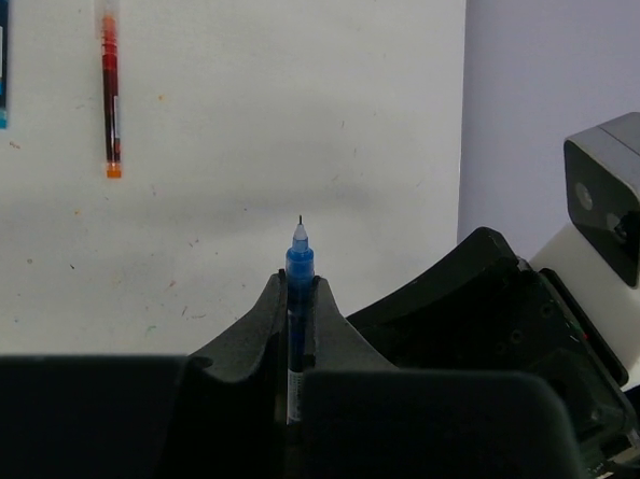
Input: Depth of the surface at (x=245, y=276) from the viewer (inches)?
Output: Somewhere near 16.0 in.
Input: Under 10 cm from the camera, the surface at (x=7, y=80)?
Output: no
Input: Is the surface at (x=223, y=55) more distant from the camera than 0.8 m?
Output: no
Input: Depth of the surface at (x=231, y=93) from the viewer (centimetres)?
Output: I'd estimate 37.4 cm.
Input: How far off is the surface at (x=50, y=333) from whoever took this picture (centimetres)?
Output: It's about 29.2 cm away.
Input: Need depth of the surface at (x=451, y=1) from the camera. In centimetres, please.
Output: Close to 62.9 cm.
